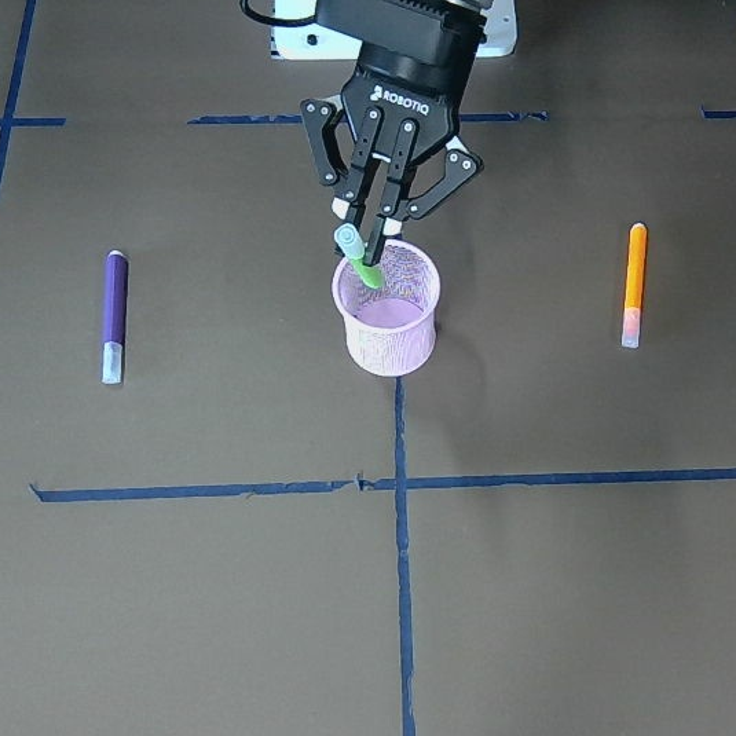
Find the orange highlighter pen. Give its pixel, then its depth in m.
(633, 297), 0.916 m
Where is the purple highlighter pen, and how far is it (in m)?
(116, 263), 0.902 m
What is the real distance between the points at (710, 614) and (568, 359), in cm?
25.8
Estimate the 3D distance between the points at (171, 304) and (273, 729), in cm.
39.5
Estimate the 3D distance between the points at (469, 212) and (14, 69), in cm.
50.7
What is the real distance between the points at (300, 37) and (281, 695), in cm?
66.4
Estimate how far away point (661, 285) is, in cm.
92.5
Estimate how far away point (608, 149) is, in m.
0.989
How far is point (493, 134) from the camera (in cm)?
99.8
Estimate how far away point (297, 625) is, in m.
0.781
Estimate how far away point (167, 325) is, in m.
0.887
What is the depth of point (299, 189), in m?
0.956
